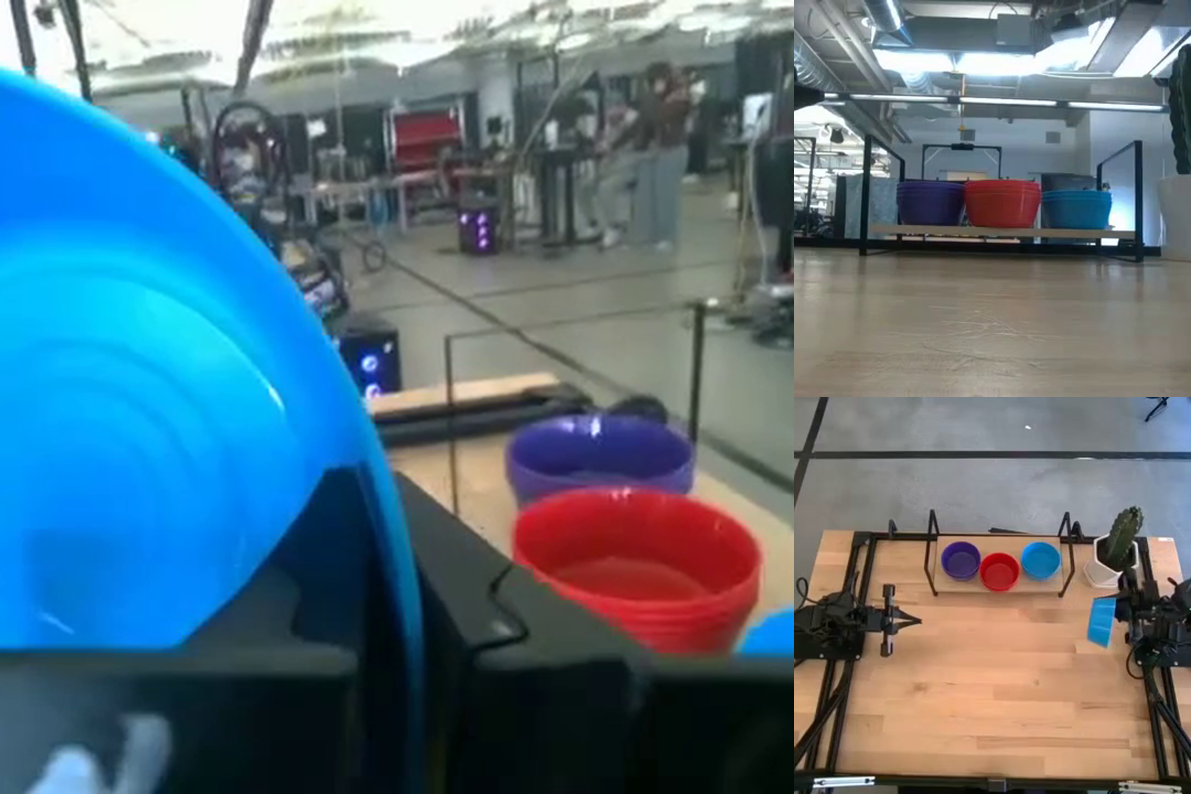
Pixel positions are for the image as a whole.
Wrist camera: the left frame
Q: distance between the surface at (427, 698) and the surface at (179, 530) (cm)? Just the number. 8.3
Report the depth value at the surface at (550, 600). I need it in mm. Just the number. 69
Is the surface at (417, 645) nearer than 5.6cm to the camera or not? No.
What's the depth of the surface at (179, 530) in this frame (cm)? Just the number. 14.5
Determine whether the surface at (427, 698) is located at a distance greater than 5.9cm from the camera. Yes.
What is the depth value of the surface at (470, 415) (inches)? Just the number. 36.4
